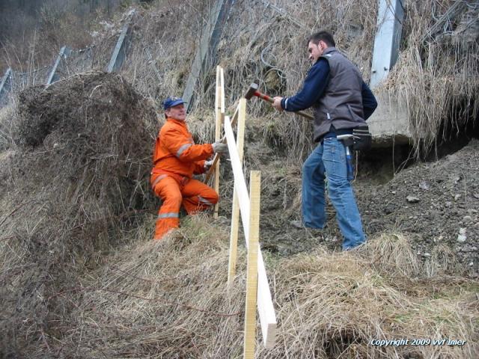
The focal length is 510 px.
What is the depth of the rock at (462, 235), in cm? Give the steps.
Edges: (463, 227), (461, 242)
Real span ~ 11.5 cm
Span in the image = sqrt((463 - 461)**2 + (242 - 227)**2) = 15 px
Distance = focal length * real span / span in the image = 510 * 11.5 / 15 = 391.0 cm
